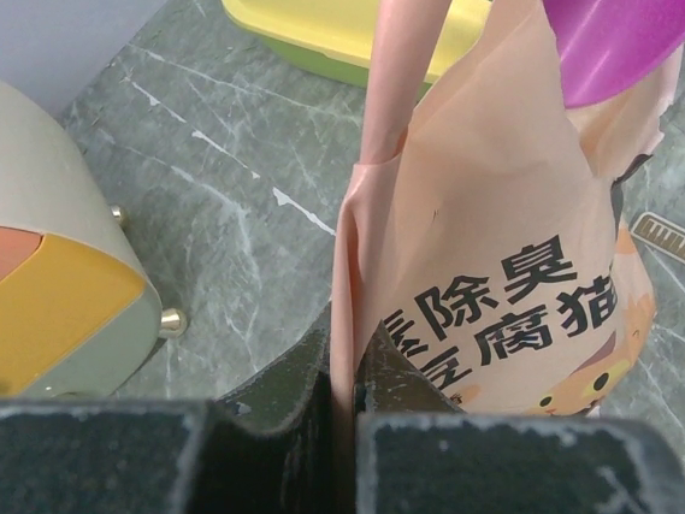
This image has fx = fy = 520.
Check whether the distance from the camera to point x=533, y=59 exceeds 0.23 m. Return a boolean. false
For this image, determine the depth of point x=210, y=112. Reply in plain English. From the look of it, point x=210, y=112 is 0.509 m from the camera.
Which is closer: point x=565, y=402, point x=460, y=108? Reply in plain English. Of point x=565, y=402 and point x=460, y=108, the lower depth value goes to point x=460, y=108.
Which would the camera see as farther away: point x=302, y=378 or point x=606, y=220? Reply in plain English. Of point x=302, y=378 and point x=606, y=220, the more distant from the viewpoint is point x=606, y=220.
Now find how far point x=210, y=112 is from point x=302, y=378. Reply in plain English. In the real scene, point x=302, y=378 and point x=210, y=112 are separated by 0.463 m, point to point.
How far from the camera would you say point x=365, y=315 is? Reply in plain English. The estimated depth of point x=365, y=315 from the camera is 0.099 m.
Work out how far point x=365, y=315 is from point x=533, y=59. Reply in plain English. A straight line from point x=365, y=315 to point x=533, y=59 would be 0.071 m long.
